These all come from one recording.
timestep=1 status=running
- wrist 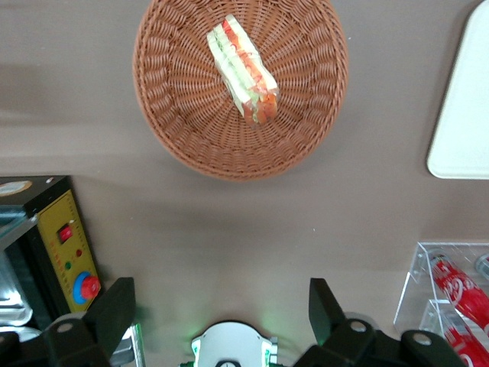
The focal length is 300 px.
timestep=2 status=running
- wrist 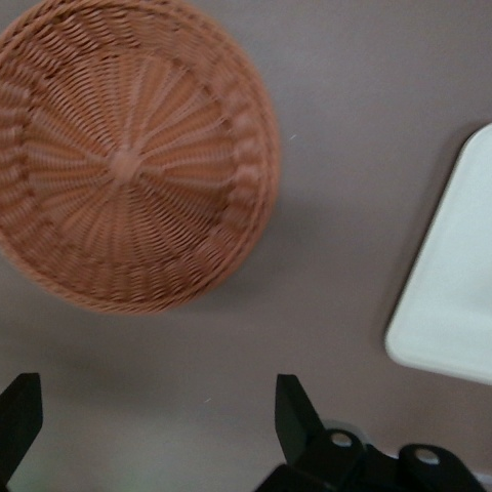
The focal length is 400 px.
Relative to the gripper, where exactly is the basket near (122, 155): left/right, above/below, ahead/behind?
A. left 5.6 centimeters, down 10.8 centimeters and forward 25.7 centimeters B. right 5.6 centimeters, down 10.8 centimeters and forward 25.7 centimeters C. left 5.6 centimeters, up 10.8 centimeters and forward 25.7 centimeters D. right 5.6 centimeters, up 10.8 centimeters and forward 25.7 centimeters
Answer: C
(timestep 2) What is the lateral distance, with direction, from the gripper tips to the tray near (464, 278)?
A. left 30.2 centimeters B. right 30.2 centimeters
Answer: B
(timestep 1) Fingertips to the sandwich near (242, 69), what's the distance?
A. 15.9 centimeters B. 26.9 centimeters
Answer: B
